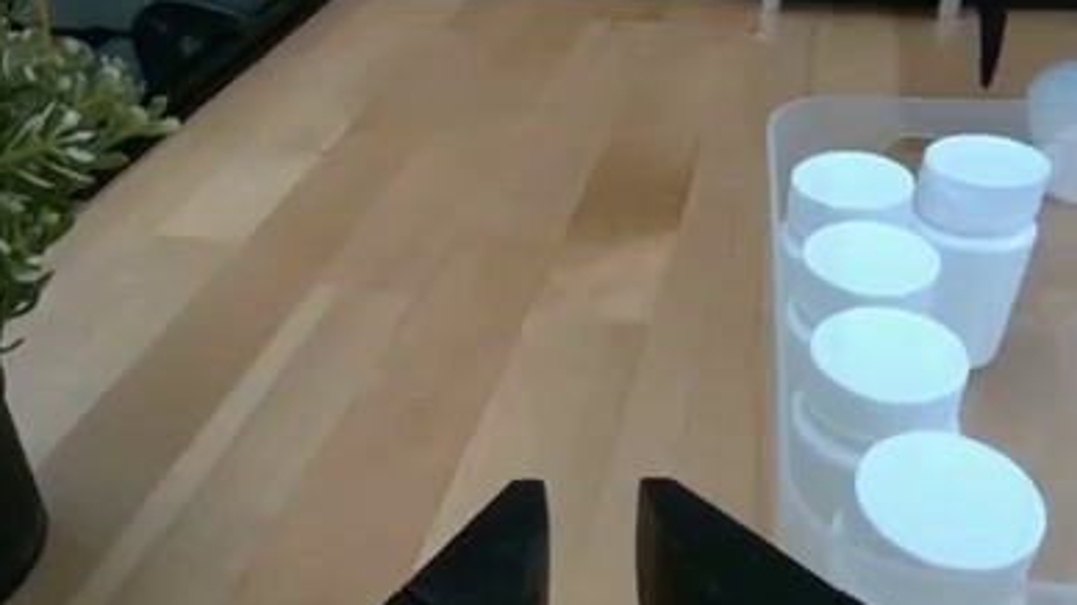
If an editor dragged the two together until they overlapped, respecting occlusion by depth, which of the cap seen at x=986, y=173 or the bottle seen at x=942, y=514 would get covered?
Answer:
the cap
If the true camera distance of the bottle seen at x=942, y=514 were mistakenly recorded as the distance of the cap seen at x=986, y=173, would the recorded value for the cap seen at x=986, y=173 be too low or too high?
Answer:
too low
